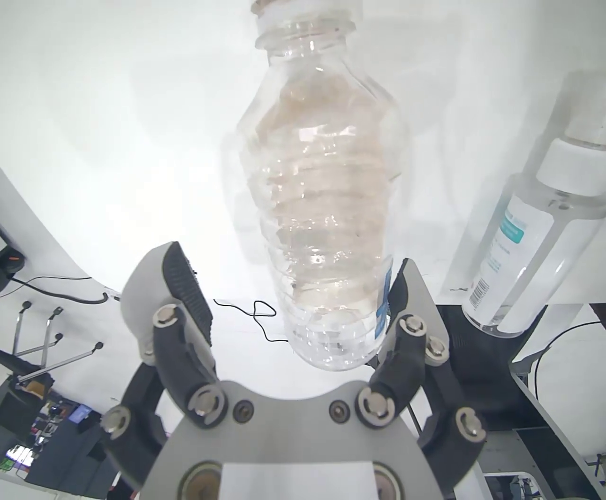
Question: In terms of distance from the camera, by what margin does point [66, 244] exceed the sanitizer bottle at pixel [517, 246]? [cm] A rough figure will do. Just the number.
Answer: 9

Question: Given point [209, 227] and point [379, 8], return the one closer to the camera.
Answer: point [379, 8]

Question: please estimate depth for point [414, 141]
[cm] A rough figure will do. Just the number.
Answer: 11

